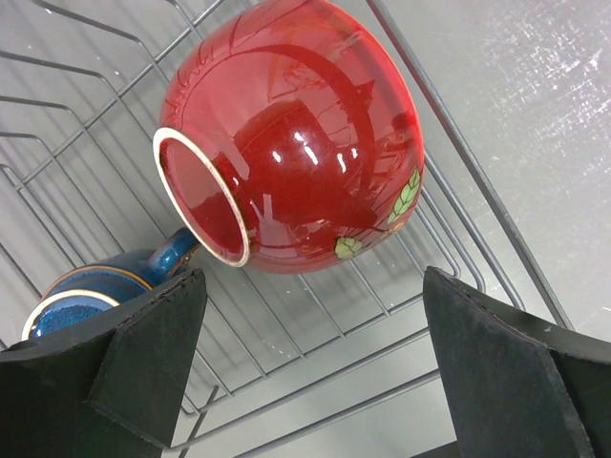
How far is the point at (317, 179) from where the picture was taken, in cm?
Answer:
11.9
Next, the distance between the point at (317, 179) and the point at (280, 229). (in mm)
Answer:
21
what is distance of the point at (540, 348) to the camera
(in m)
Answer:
0.071
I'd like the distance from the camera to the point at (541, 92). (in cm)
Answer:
19.0
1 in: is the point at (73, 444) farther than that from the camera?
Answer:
yes
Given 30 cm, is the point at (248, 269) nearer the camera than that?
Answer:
yes
